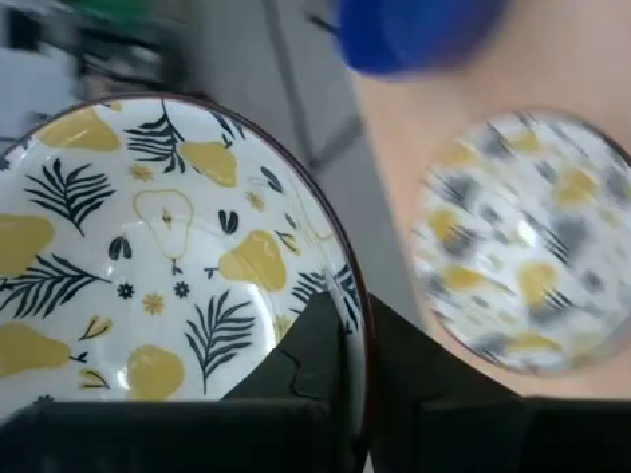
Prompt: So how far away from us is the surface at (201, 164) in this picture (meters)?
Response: about 0.116 m

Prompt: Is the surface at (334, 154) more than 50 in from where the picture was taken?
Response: yes

